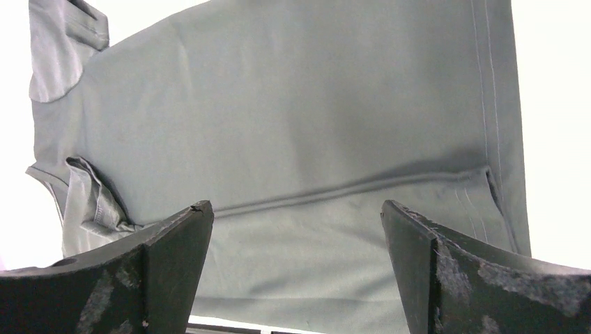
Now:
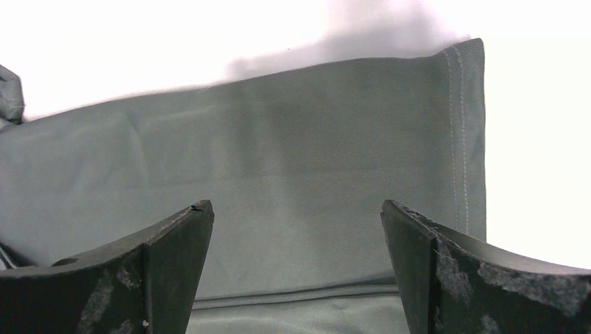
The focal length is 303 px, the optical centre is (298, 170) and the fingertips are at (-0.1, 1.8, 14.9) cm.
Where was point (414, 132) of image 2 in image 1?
out of view
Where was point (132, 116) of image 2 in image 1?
[180, 28]
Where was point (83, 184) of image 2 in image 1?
[145, 102]
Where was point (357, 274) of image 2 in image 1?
[378, 168]
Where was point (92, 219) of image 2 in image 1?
[151, 135]
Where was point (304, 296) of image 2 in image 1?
[323, 194]
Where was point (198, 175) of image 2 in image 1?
[230, 80]
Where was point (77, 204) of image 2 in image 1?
[141, 122]
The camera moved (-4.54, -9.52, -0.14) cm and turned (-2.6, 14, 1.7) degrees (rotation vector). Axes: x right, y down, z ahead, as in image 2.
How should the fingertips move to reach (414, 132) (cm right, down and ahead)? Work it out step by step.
Same point in image 1: out of view, so can't triangulate
Estimated depth: about 20.1 cm
Right of the camera = (x - centre x) * depth / focal length = (414 - 298) * 20.1 / 303 = 7.7 cm
Down from the camera = (y - centre y) * depth / focal length = (132 - 170) * 20.1 / 303 = -2.5 cm
From the fingertips = (right, down, depth) - fingertips = (7.7, -2.5, 20.1) - (-0.1, 1.8, 14.9) = (7.8, -4.3, 5.2) cm
Between the fingers? no
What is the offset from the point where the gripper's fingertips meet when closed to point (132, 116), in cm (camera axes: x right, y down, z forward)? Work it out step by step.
Same point in image 1: (180, 28)
Lens distortion: small
With the camera's turn undone = (180, 28) rotated by (2.6, -14, -1.7) degrees = (74, -6)
Shift in y = -6 - 116 = -122 px
Pixels from centre = -6 - 170 = -176 px
Depth = (focal length * move down - pixels from centre * move ahead) / shift = (303 * (-9.52) - (-176) * (-0.14)) / (-122) = (-2884.56 - 24.64) / (-122) = -2909.2 / (-122) = 23.8 cm
Right of the camera: about -13.2 cm
Down from the camera: about -4.3 cm
From the fingertips = (right, down, depth) - fingertips = (-13.2, -4.3, 23.8) - (-0.1, 1.8, 14.9) = (-13.1, -6.1, 8.9) cm
Between the fingers? no
